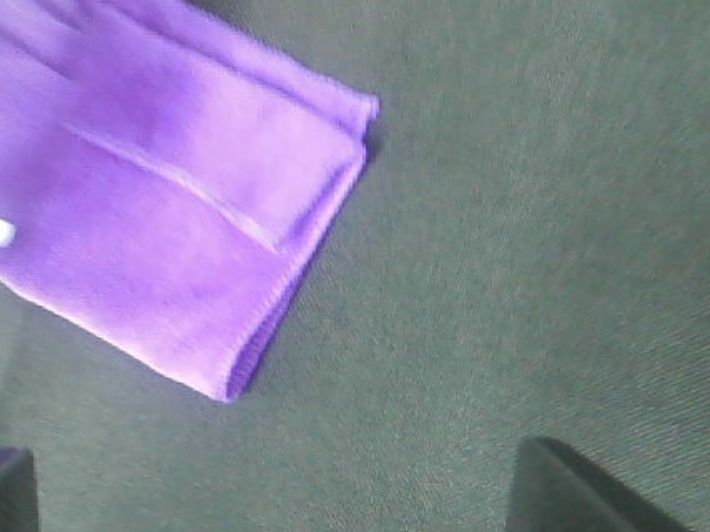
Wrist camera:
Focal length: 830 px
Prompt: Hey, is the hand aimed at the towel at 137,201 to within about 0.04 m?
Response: No.

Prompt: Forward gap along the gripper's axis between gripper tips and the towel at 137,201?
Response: 10.5 in.

